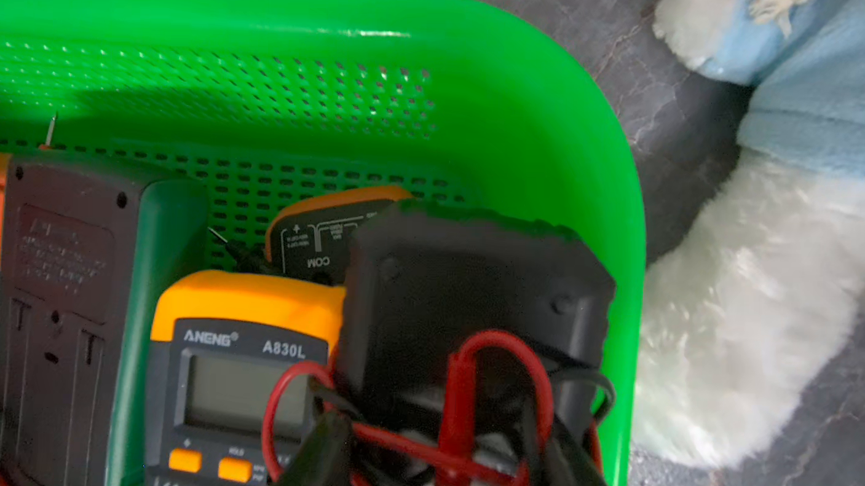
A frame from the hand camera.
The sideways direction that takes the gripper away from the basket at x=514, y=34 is left.
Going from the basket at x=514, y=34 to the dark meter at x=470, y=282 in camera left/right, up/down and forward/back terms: 14 millimetres to the left, 63 millimetres down and 19 millimetres back.
